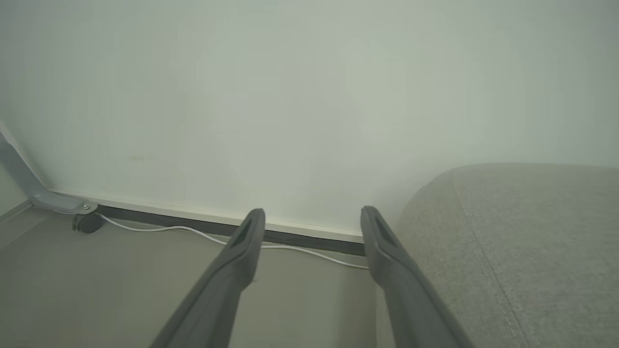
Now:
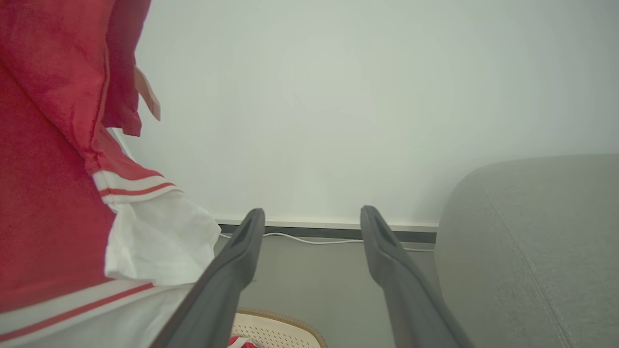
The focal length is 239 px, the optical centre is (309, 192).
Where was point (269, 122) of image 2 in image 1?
[163, 63]
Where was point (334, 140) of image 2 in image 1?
[259, 105]
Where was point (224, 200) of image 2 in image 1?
[113, 174]
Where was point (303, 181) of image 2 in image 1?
[218, 161]
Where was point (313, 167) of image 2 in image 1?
[231, 143]
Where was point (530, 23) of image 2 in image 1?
out of view
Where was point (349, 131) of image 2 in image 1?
[281, 94]
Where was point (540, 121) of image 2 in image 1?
[536, 117]
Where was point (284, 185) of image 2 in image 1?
[192, 163]
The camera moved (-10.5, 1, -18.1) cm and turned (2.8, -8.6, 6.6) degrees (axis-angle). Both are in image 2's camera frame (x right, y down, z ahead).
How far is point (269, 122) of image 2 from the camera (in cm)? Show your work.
Same point in image 1: (163, 63)
Lens distortion: small
Corrected for the turn = (163, 63) rotated by (-2.8, 8.6, -6.6) degrees = (199, 101)
Parallax in x = 199 − 269 = -70 px
Pixels from centre = 199 − 309 = -110 px
Depth = (focal length × move right − pixels from centre × move ahead) ÷ parallax = (239 × (-10.5) − (-110) × (-18.1)) ÷ (-70) = (-2509.5 − 1991) ÷ (-70) = -4500.5 ÷ (-70) = 64.3 cm
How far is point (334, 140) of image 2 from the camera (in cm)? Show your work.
Same point in image 1: (259, 105)
Lens distortion: small
Corrected for the turn = (259, 105) rotated by (-2.8, 8.6, -6.6) degrees = (287, 124)
Parallax in x = 287 − 334 = -47 px
Pixels from centre = 287 − 309 = -22 px
Depth = (focal length × move right − pixels from centre × move ahead) ÷ parallax = (239 × (-10.5) − (-22) × (-18.1)) ÷ (-47) = (-2509.5 − 398.2) ÷ (-47) = -2907.7 ÷ (-47) = 61.9 cm
